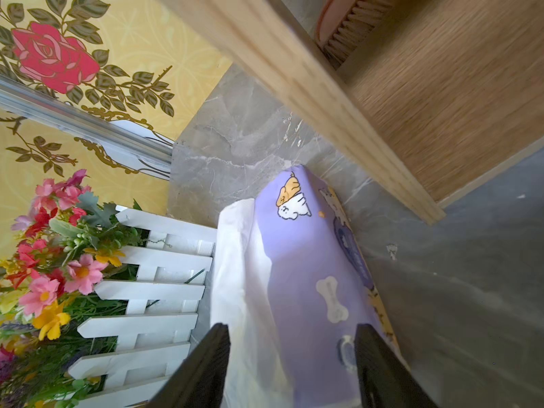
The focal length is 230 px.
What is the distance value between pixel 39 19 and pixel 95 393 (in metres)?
0.523

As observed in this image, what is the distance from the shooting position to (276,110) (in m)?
0.301

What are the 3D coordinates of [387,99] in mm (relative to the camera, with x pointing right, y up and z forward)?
(86, 72, 163)

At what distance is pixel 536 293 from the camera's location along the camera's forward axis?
0.326 feet

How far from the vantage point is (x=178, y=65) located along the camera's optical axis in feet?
1.572

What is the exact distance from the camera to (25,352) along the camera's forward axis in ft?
0.711

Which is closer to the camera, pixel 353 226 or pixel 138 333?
pixel 353 226

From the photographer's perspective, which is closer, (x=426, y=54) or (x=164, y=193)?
(x=426, y=54)

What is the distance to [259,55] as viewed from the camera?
4.4cm

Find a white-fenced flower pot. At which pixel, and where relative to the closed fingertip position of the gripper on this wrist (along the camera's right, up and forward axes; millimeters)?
(152, 283), offset (-147, -36, 185)

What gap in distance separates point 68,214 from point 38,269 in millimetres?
57

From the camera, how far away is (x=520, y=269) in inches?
4.15

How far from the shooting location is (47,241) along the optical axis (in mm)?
230

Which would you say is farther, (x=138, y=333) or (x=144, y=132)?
(x=144, y=132)

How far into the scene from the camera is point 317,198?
0.149m

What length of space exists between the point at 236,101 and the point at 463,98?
13.42 inches

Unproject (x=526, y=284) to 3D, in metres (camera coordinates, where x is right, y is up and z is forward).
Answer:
(0.124, -0.037, 0.102)

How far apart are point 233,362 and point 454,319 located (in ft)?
0.408
